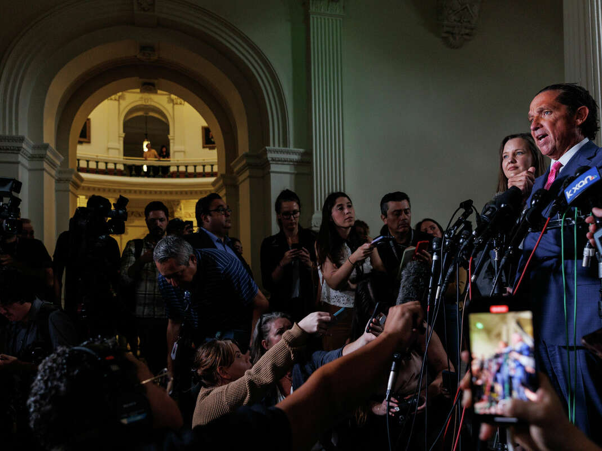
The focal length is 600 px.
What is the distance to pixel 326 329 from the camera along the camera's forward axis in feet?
6.06

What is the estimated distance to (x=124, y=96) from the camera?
19617 mm

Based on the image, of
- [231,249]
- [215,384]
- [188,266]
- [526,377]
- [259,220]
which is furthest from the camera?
[259,220]

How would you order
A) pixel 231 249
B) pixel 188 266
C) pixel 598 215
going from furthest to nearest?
pixel 231 249 > pixel 188 266 > pixel 598 215

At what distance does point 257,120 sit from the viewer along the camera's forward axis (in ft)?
24.3

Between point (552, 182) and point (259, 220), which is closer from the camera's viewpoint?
point (552, 182)

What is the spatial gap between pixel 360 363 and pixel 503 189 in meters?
1.88

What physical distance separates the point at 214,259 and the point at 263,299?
1.20 ft

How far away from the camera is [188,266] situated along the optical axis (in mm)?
3169

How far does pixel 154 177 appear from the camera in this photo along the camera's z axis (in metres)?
17.9

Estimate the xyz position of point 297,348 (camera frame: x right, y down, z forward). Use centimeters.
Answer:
(-1, 39, 192)

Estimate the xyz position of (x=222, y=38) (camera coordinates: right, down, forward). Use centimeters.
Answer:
(-94, -224, 713)

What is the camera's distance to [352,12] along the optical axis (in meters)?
7.49

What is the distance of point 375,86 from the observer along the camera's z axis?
7491 mm

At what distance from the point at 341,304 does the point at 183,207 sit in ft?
52.4

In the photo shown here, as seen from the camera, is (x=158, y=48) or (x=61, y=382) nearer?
(x=61, y=382)

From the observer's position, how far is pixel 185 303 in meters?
3.42

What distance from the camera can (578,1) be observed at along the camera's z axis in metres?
6.12

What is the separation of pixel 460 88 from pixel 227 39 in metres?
3.04

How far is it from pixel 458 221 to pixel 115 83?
7711 mm

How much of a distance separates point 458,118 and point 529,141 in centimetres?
501

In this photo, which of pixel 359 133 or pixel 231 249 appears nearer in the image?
pixel 231 249

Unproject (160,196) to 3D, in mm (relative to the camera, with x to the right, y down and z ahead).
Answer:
(-4225, -874, 17943)
